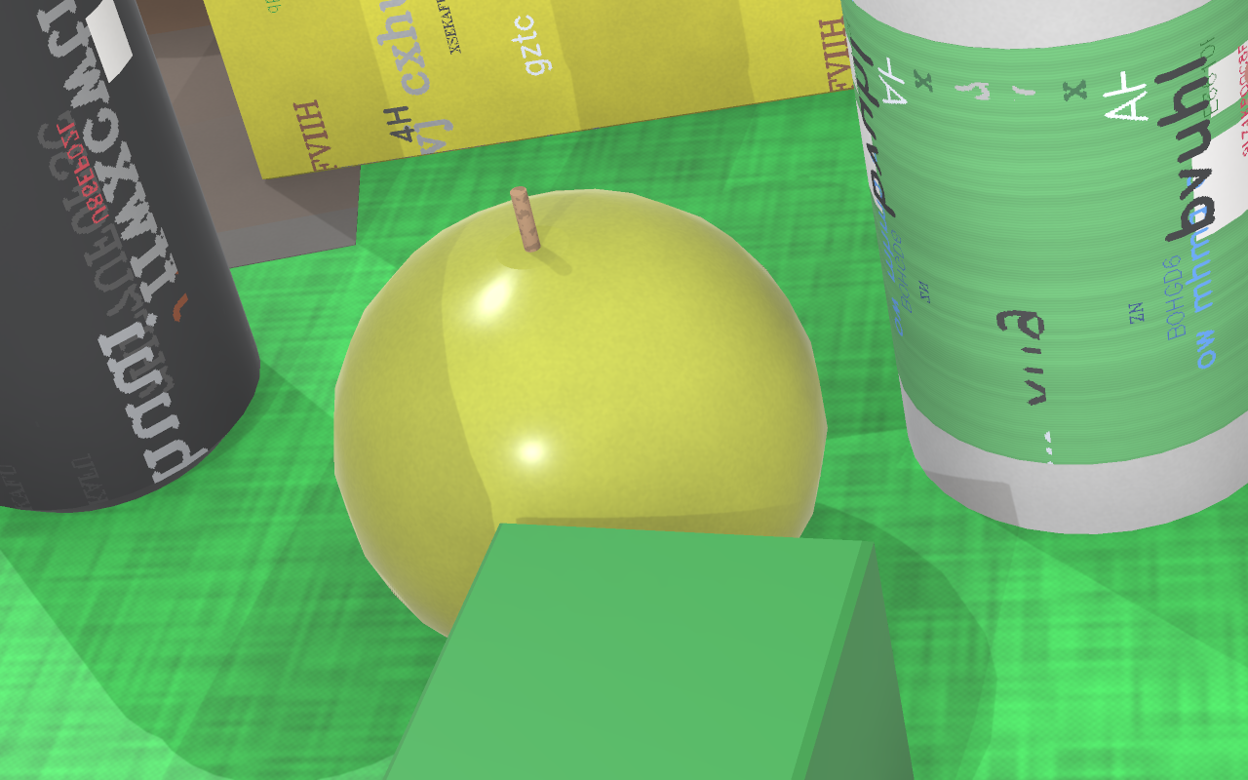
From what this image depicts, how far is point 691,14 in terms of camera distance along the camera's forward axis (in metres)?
0.514

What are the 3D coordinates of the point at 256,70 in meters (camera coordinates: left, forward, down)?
(0.077, 0.523, -0.067)

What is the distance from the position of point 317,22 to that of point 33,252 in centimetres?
11.5

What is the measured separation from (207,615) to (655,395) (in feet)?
0.370

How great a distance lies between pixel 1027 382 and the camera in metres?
0.390

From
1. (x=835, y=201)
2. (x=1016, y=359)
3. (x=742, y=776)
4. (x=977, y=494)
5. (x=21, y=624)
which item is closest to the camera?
(x=742, y=776)

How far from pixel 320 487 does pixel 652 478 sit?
11.3 cm

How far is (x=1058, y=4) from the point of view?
34.6cm

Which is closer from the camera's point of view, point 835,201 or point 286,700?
point 286,700

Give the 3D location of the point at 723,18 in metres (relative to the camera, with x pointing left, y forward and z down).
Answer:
(-0.021, 0.514, -0.077)

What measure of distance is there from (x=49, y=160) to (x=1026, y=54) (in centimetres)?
16.4

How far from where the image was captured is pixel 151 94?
431 millimetres

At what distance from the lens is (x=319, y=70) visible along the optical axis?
523 mm

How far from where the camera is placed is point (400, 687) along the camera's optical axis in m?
0.408

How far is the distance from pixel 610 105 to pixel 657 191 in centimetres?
2.9

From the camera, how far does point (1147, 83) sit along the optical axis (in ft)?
1.163

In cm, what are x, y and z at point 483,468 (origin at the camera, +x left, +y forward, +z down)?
(2.0, 35.8, 1.1)

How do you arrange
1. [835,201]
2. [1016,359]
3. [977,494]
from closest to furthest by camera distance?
[1016,359]
[977,494]
[835,201]

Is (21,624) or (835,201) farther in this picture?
(835,201)

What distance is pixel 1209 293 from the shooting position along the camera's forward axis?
1.249 feet

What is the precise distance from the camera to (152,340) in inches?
17.35

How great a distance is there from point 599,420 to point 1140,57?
0.092m

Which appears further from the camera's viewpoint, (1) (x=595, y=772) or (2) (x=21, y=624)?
(2) (x=21, y=624)
